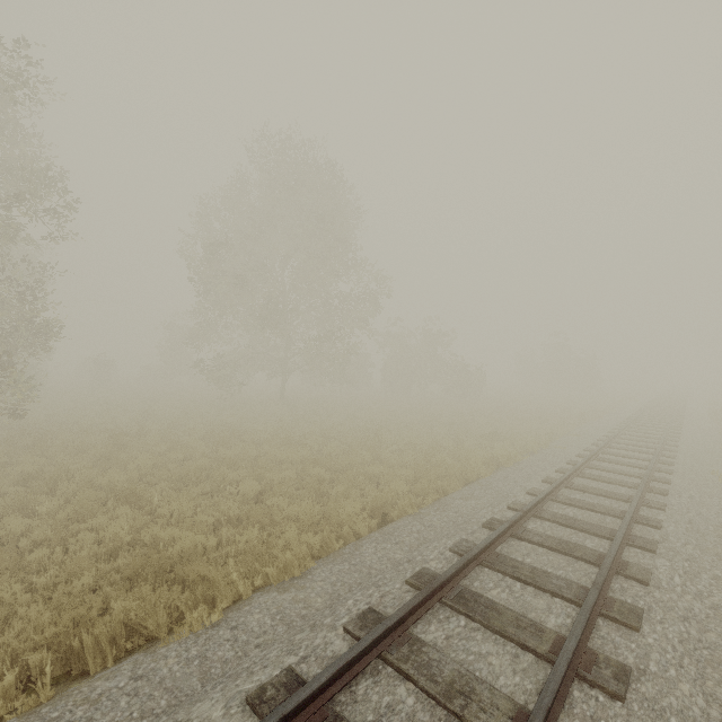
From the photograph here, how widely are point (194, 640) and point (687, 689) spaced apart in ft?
17.2

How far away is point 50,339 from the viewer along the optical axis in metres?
15.0

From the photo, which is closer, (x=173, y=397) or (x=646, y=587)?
(x=646, y=587)

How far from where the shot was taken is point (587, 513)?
25.0ft

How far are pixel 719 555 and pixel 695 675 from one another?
375cm

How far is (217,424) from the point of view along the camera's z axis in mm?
15922

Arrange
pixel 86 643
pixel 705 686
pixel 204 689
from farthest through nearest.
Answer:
pixel 86 643
pixel 705 686
pixel 204 689

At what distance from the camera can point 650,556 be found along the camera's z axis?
5984 millimetres

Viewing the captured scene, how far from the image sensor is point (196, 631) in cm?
432

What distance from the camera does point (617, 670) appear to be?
3.66 meters

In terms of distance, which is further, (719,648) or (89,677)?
(719,648)

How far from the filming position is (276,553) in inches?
243

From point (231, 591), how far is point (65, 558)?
3.25 metres

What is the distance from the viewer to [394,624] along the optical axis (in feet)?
13.1

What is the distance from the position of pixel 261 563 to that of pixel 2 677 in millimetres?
3038

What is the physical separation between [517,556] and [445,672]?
2.84 metres

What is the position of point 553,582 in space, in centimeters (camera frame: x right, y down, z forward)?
(272, 313, 510)

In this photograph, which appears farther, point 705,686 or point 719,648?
point 719,648

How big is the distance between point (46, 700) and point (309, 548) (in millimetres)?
3723

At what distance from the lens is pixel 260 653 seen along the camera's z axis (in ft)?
12.9

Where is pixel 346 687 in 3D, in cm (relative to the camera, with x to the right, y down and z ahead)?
(-13, 312, 345)

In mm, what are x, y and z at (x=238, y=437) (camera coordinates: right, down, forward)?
(-5115, 3182, 15086)

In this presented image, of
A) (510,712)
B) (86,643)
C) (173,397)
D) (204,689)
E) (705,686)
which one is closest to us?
(510,712)
